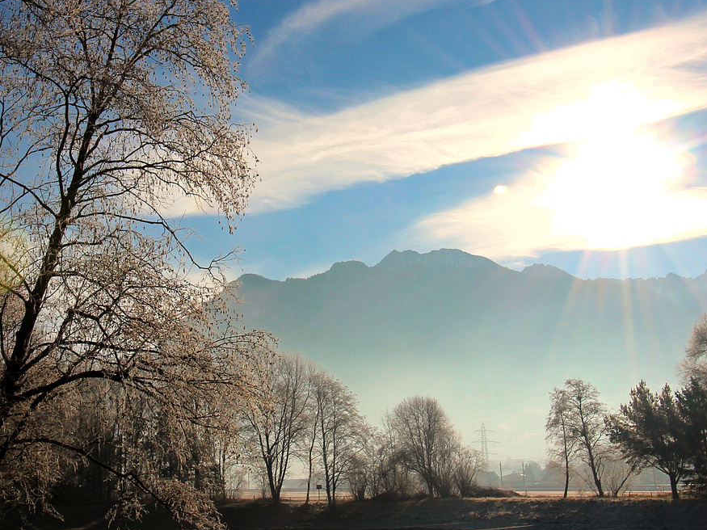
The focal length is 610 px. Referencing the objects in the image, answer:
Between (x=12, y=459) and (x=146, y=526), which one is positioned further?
(x=146, y=526)

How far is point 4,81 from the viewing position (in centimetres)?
639

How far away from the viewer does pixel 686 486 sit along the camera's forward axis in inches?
1810

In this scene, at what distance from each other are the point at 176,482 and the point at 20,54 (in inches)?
207

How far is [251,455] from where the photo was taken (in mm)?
7097

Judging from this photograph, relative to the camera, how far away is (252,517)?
4985cm

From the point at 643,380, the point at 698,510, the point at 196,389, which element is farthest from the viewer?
the point at 643,380

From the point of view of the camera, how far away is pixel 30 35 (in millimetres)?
5967

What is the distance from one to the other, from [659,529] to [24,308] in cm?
4013

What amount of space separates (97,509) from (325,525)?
699 inches

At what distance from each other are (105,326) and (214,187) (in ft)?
6.70

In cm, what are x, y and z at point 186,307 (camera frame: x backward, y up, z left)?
(-665, -47, 191)

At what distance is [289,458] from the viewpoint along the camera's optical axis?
57.6 meters

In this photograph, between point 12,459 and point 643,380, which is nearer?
point 12,459

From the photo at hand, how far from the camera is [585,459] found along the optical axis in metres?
56.8

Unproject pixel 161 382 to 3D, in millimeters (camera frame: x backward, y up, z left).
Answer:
(-6642, -1313, 2184)

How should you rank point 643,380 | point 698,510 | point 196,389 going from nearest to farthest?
point 196,389
point 698,510
point 643,380

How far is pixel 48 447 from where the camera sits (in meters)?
8.15

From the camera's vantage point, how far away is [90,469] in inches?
1699

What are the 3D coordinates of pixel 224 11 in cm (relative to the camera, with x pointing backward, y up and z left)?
(-703, 306, 158)

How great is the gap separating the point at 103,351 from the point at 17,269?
1.46 metres

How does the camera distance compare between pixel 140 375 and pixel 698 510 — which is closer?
pixel 140 375

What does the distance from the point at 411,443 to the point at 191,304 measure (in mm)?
58513
